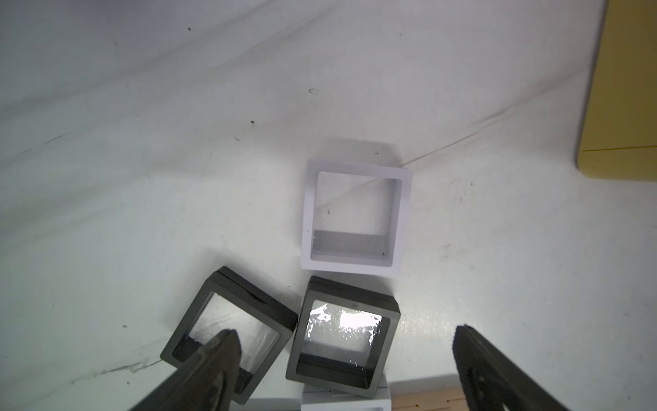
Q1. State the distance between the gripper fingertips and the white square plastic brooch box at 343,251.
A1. About 0.079 m from the white square plastic brooch box at 343,251.

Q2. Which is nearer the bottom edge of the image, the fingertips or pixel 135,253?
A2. The fingertips are nearer the bottom of the image than pixel 135,253.

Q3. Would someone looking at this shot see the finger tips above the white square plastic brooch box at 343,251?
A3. No.

